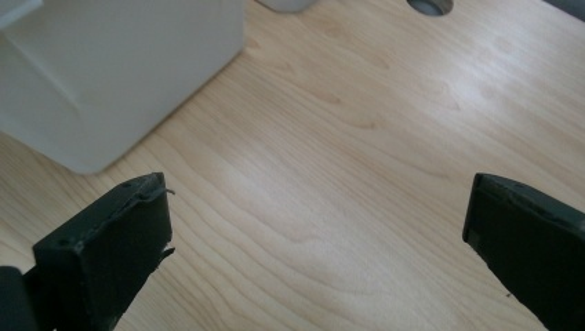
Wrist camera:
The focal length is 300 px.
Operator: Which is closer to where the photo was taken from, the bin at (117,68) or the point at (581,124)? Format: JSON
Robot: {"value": "bin at (117,68)"}
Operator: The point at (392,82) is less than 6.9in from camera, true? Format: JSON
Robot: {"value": false}
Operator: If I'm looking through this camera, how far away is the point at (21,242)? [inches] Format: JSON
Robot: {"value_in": 6.9}
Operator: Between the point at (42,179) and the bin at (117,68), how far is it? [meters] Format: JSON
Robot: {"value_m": 0.099}
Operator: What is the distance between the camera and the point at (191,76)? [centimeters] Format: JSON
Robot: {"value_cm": 20.7}
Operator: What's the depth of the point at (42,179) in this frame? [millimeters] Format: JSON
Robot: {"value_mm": 191}
